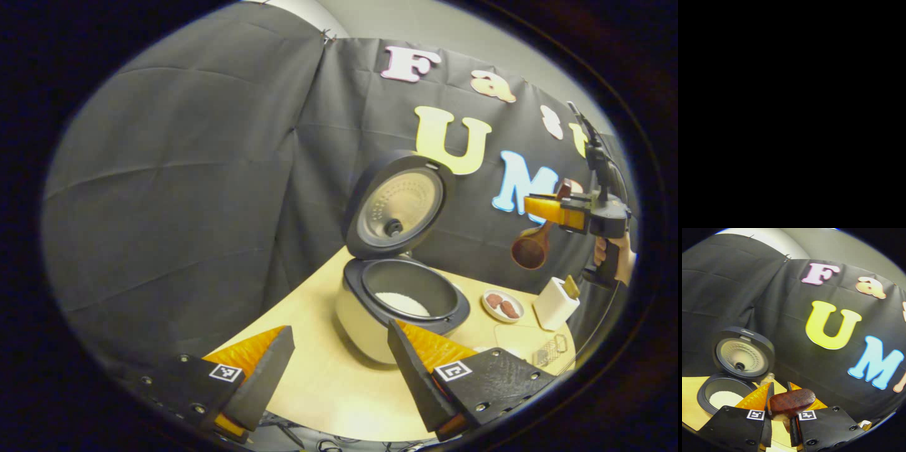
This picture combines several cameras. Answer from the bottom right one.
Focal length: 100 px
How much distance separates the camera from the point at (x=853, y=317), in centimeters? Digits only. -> 21.9
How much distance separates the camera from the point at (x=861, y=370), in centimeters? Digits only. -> 19.4
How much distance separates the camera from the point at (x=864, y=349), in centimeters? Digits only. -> 19.9
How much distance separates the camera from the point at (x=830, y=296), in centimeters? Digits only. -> 25.7
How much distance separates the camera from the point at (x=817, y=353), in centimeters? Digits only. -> 25.1
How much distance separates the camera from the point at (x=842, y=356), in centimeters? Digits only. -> 22.1
